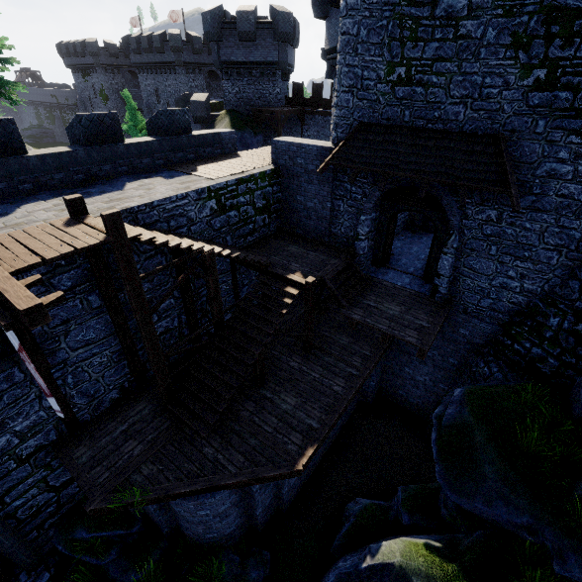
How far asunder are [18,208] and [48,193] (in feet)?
4.39

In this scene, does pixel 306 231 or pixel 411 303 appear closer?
pixel 411 303

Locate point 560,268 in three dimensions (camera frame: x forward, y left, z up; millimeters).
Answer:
(8896, -7817, 655)

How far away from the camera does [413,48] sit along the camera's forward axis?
868 centimetres

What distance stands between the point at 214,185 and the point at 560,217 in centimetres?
1040

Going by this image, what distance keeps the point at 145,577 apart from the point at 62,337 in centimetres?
720

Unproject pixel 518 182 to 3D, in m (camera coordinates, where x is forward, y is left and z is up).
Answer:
(8.60, -6.38, 3.05)

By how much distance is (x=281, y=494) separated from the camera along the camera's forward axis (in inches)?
426

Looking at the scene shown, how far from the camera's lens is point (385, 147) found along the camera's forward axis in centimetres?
997

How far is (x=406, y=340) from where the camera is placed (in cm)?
964

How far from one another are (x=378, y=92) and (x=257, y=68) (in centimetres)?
2088

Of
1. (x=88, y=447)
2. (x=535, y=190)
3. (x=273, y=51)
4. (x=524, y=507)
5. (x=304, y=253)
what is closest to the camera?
(x=524, y=507)

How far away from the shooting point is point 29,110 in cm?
7864

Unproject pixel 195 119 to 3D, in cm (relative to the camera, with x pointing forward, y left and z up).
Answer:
(2798, 842, 1527)

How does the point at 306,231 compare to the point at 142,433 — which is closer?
the point at 142,433

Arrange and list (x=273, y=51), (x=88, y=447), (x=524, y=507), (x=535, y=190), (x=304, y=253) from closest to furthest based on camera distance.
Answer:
(x=524, y=507) < (x=535, y=190) < (x=88, y=447) < (x=304, y=253) < (x=273, y=51)

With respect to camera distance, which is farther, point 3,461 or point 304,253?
point 304,253

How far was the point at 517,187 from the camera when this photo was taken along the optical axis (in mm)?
8293

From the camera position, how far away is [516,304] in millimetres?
10067

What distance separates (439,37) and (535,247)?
647 cm

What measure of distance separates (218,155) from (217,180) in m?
4.31

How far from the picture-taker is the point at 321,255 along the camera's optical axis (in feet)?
41.2

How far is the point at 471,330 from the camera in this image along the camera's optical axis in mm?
11276
